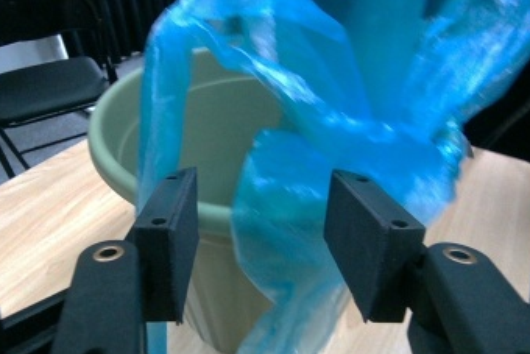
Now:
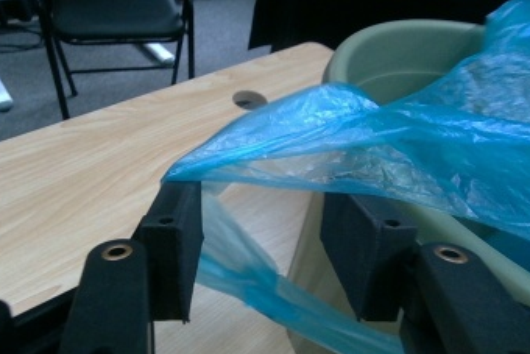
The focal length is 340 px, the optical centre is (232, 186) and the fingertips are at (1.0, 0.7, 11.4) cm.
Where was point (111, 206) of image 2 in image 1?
[30, 249]
